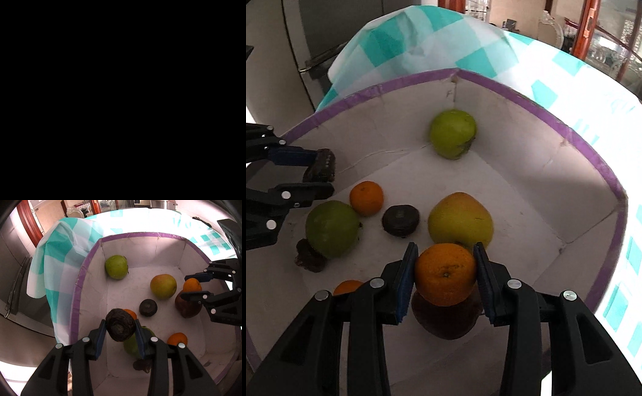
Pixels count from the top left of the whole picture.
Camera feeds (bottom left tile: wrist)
Of point column 40, row 314 and the dark wrinkled fruit near column 120, row 324, the more distant from the viewpoint is point column 40, row 314.
With point column 63, row 269 set to zero depth, point column 139, row 308 sits at 5.3 cm.
Point column 166, row 247 appears at a camera distance of 21.4 cm.
From the lens, point column 170, row 312 is about 19.8 cm away.
Relative to point column 130, row 366, point column 190, row 270 is further back by 4.9 cm.
As the crow flies, point column 40, row 314 to the dark wrinkled fruit near column 120, row 324 is 43.9 cm.
A straight line from point column 139, row 308 to point column 130, row 366 would be 12.5 cm long.
